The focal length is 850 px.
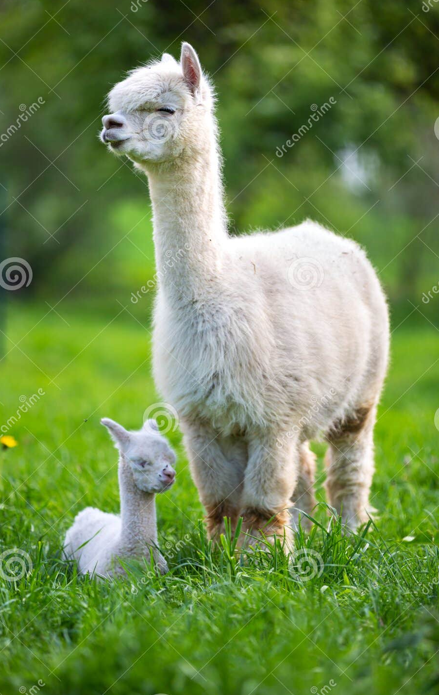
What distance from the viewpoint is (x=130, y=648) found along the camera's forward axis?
2536mm

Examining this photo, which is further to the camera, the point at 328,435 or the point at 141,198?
the point at 141,198

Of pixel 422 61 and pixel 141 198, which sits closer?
pixel 422 61

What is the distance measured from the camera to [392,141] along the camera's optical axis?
11390 mm

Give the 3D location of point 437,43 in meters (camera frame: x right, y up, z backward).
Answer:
(2.83, 3.95, -11.03)

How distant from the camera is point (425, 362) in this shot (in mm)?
9867

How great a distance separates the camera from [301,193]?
13841 mm

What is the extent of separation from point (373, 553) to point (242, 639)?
1.00 meters

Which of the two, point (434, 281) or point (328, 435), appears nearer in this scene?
point (328, 435)

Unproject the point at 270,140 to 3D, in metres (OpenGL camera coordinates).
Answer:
(0.65, 2.64, -10.82)

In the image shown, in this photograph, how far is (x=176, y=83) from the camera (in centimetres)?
349

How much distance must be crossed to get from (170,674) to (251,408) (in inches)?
51.7

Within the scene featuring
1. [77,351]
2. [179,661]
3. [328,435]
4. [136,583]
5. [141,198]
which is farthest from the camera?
[141,198]

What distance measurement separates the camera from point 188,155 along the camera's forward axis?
138 inches

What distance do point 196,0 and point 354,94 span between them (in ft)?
7.26

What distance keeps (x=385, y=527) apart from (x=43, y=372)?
6.23 meters

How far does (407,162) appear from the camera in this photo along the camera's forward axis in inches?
487

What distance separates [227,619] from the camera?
2.79 meters

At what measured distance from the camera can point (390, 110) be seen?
35.8ft

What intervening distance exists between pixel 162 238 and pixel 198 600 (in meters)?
1.49

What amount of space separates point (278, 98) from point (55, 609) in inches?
337

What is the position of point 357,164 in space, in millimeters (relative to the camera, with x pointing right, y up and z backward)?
(2006, 2654, -12324)

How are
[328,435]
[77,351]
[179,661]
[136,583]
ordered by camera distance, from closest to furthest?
[179,661] → [136,583] → [328,435] → [77,351]
